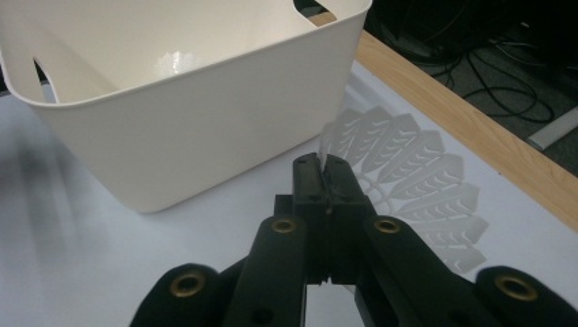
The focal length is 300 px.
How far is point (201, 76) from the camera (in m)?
0.181
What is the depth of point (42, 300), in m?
0.232
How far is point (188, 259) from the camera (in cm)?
25.5
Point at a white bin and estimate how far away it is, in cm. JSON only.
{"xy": [198, 83], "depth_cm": 18.4}
